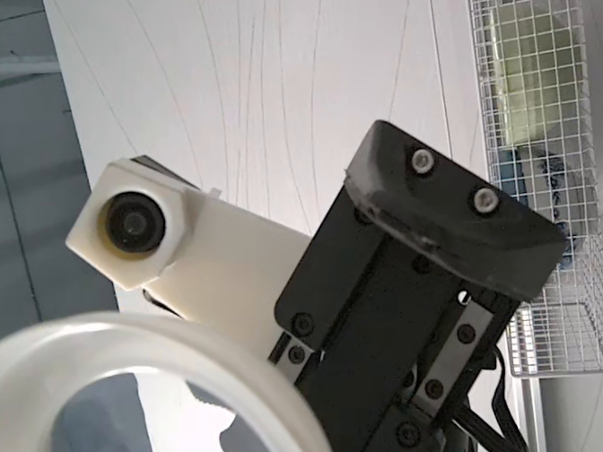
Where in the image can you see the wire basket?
(541, 156)

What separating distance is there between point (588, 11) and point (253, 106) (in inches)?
13.95

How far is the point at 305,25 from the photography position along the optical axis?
25.31 inches

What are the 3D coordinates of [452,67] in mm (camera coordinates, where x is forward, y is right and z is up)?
(599, 154, 149)

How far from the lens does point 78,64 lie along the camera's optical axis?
0.744 meters

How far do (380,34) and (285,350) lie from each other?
0.496 meters

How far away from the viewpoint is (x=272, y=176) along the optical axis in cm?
69.4

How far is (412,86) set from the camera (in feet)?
2.028

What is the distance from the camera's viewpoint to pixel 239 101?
688 millimetres

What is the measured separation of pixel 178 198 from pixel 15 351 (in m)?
0.083

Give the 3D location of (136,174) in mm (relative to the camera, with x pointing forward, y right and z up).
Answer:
(189, -50, 15)

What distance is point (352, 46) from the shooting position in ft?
2.065

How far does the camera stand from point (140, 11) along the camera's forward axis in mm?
703

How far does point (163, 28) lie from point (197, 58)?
53mm

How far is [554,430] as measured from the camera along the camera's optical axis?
0.668 metres
